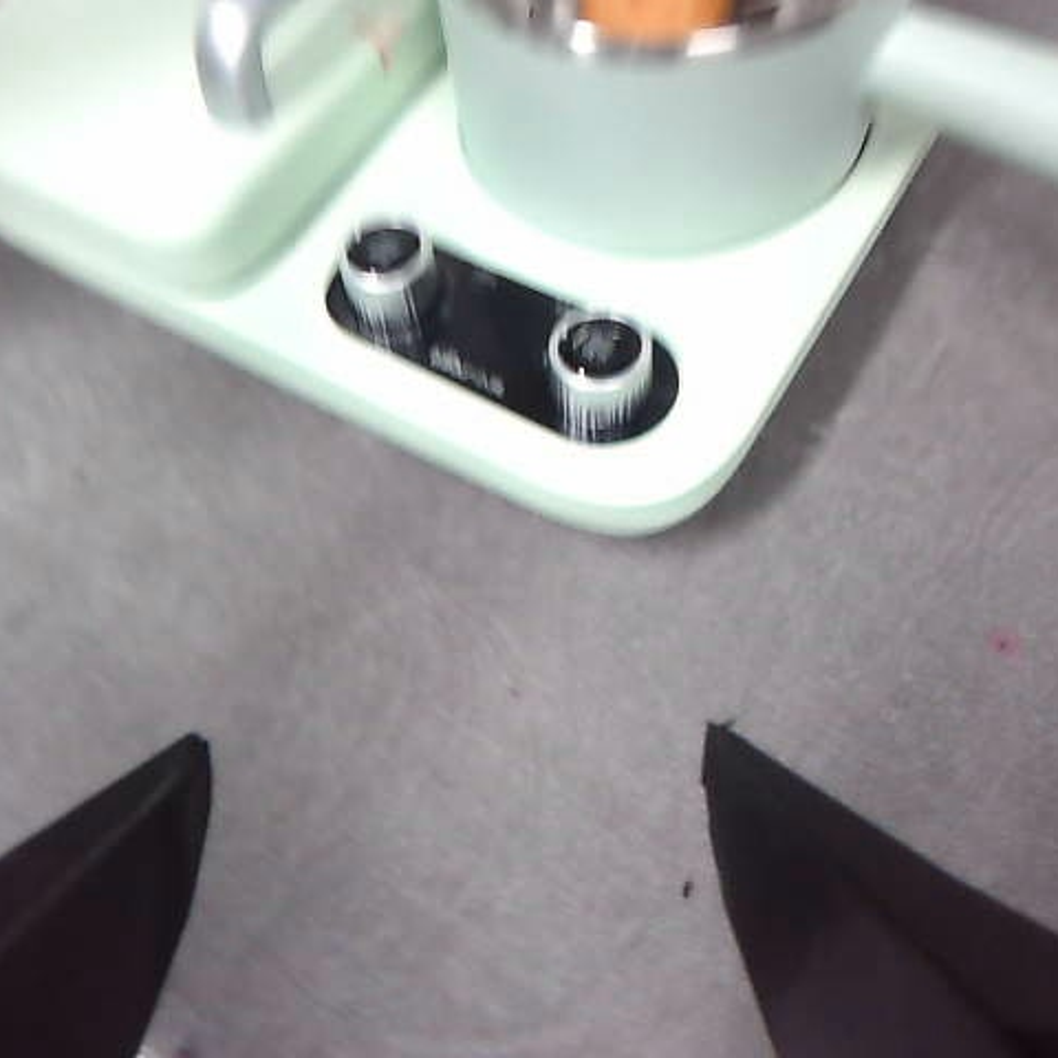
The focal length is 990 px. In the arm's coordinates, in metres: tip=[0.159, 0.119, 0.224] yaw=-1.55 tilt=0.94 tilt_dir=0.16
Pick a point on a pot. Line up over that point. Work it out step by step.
Pot: at (684, 144)
Going straight down, the gripper lands at: (579, 990)
Error right in the image ≈ 0.054 m
Error up in the image ≈ 0.225 m
Image right, in the arm's axes = (cos(yaw), sin(yaw)) = (cos(-1.55), sin(-1.55)) = (0.021, -1.000)
Image up, in the arm's axes = (-sin(yaw), cos(yaw)) = (1.000, 0.021)
Move = error right · image right + error up · image up = 0.054 · (0.021, -1.000) + 0.225 · (1.000, 0.021) = (0.226, -0.049) m
Goal = tip + move = (0.159, 0.119) + (0.226, -0.049) = (0.385, 0.070) m
Length of the move = √(0.226² + (-0.049)²) = 0.231 m
Lined up before the move (within 0.02 m)? 0.231 ≥ 0.02, so no
